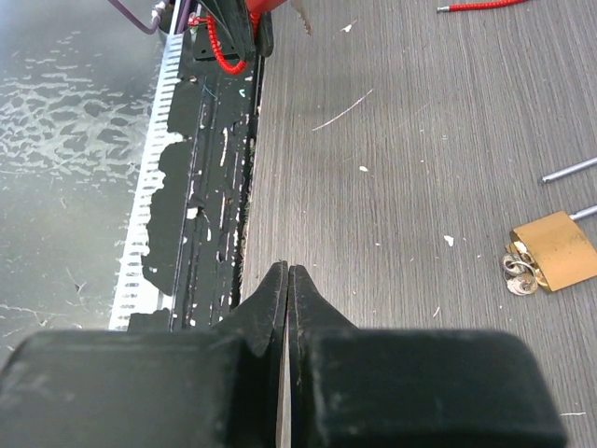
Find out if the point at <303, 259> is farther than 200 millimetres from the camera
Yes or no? yes
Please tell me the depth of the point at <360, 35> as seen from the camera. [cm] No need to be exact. approx. 42 centimetres
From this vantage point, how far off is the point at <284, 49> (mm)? approx. 441 millimetres
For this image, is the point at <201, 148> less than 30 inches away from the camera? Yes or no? yes
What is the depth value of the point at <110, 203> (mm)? approx. 415 millimetres
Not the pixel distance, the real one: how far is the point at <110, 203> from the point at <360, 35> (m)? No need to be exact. approx. 0.35 metres
